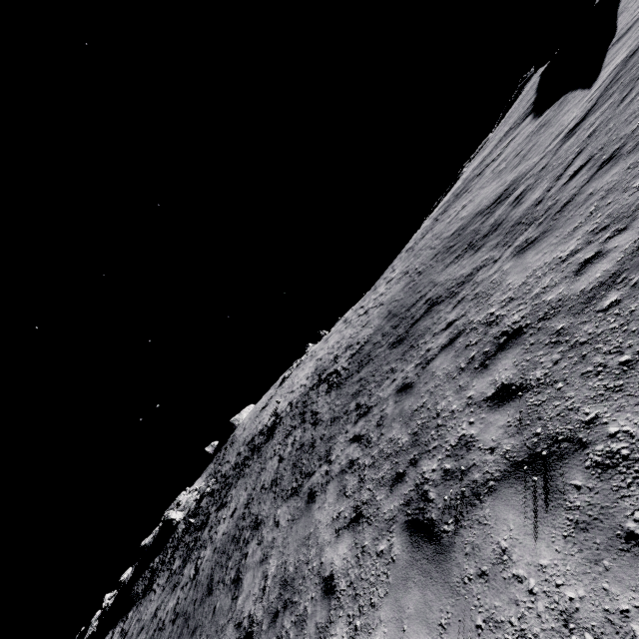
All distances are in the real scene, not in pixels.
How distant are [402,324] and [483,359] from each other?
7.79m

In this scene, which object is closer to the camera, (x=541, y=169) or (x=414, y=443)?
(x=414, y=443)

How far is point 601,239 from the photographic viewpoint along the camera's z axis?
13.6 feet

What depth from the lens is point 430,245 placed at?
19.3 meters

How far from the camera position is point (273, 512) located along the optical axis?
37.5 feet

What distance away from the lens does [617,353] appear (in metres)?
2.80

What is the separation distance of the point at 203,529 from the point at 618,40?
114ft

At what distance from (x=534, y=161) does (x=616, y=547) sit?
13281 mm

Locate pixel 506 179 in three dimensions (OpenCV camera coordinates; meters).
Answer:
(7.93, -5.94, 13.54)

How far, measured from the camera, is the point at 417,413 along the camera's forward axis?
6066 mm

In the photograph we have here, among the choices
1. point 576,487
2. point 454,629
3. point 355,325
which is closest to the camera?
point 576,487

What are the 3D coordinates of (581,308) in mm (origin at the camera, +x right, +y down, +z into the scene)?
(2961, -130, 3609)

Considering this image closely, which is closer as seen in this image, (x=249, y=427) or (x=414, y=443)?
(x=414, y=443)

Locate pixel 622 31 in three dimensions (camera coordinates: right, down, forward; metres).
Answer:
(10.78, -10.25, 11.37)

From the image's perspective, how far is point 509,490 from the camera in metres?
2.98

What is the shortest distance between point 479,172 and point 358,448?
22381 mm

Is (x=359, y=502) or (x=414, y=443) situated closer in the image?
(x=414, y=443)

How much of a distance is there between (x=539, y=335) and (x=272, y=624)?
284 inches

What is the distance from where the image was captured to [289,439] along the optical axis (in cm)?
1744

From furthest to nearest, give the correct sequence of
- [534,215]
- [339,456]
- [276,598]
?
[339,456] → [534,215] → [276,598]

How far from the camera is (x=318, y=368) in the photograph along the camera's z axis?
2625cm

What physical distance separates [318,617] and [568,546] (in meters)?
4.34

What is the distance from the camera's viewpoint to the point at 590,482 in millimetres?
2334
